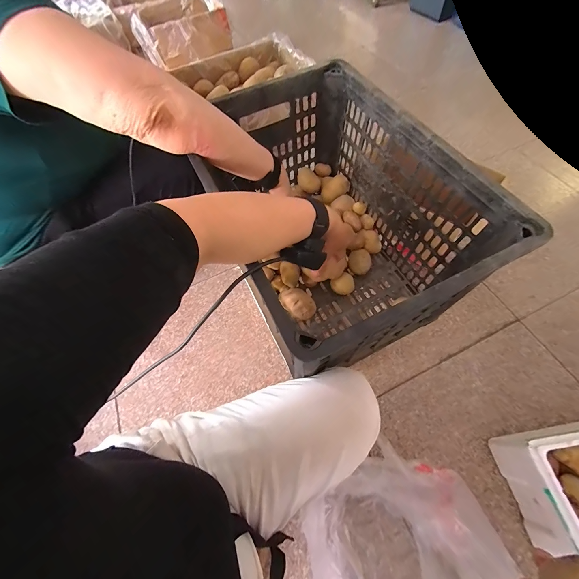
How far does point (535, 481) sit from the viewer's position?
0.579 m

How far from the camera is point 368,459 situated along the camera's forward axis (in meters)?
0.640

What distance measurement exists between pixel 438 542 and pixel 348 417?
0.476m

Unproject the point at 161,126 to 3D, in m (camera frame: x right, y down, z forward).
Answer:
(-0.180, -0.230, 0.365)

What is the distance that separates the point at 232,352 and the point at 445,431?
63.9 cm

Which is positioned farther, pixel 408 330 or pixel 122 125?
pixel 408 330

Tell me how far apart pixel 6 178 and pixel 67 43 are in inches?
12.42

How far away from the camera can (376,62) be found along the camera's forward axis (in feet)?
5.552

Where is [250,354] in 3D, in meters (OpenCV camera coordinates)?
(-0.124, 0.207, 0.824)

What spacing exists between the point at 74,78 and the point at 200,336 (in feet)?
2.271

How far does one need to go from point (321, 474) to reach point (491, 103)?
196.4 cm

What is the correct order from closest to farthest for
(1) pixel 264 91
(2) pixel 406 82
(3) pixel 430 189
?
(3) pixel 430 189 < (1) pixel 264 91 < (2) pixel 406 82

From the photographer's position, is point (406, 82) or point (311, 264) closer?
point (311, 264)

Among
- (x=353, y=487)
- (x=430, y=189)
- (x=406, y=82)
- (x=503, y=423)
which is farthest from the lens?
(x=406, y=82)

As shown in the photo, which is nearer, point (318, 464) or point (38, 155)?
point (318, 464)

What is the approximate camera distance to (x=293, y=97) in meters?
0.519

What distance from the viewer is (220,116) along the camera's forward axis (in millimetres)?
382

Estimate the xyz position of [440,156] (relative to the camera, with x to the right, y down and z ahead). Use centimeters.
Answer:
(22.6, -19.8, 38.7)

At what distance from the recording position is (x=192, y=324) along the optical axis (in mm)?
907

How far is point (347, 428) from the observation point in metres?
0.339

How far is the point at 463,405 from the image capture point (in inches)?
28.03

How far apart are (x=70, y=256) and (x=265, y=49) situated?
99.7cm

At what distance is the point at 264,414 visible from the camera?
355 mm
